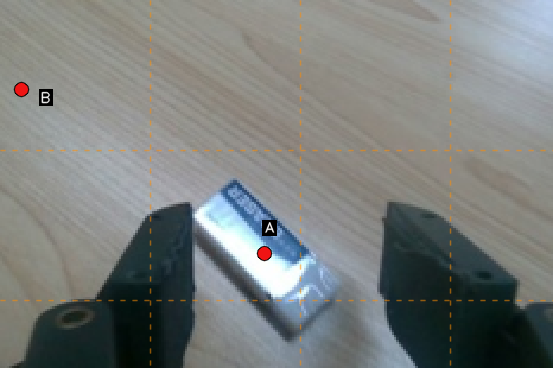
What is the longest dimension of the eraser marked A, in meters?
About 0.043 metres, I think.
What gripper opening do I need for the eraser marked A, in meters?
Something like 0.019 metres.
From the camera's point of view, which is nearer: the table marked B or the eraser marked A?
Going with the eraser.
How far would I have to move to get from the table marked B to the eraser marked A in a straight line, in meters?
Roughly 0.107 metres.
